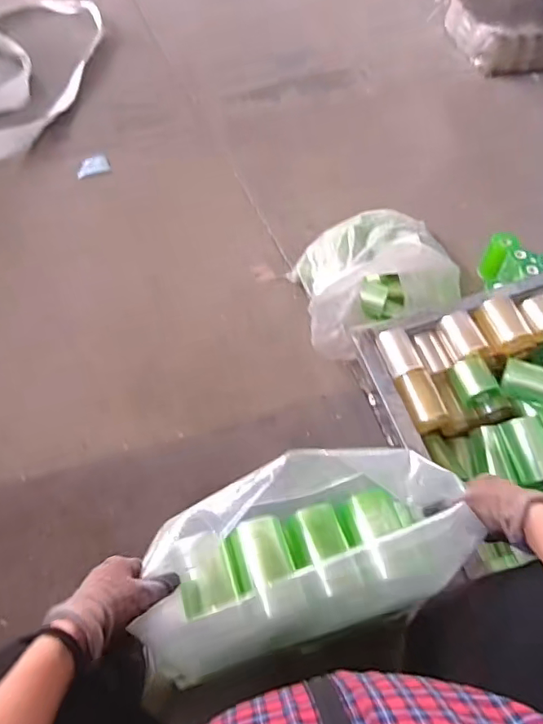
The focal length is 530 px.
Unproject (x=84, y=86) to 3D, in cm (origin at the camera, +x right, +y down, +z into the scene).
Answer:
(-70.5, -103.6, 198.2)

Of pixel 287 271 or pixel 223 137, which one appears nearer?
pixel 287 271

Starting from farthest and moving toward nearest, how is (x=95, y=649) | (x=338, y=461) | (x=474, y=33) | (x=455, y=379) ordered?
(x=474, y=33), (x=455, y=379), (x=338, y=461), (x=95, y=649)

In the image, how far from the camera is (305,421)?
109.1cm

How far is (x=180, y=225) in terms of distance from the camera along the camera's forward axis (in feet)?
5.00

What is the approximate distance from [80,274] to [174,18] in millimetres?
1627

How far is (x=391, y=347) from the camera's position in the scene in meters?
0.95

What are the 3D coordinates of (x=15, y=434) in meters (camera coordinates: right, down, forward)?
(-0.549, 0.156, 1.127)

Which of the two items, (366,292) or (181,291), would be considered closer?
(366,292)

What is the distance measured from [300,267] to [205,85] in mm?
1048

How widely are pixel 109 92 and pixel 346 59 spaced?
1.03 meters

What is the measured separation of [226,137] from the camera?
1721 mm

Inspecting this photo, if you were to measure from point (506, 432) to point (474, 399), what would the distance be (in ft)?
0.25

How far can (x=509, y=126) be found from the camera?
1.93 metres

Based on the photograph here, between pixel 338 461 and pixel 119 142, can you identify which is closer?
pixel 338 461

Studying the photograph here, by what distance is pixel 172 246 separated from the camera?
58.08 inches

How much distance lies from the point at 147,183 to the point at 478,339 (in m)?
1.13

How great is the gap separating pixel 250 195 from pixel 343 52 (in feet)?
4.00

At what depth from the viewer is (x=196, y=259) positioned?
1442 millimetres

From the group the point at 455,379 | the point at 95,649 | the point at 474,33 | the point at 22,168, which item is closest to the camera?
the point at 95,649

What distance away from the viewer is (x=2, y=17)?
229.3 centimetres

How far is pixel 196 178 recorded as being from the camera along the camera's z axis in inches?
63.91

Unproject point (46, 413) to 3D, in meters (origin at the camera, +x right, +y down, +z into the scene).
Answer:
(-0.498, 0.114, 1.163)
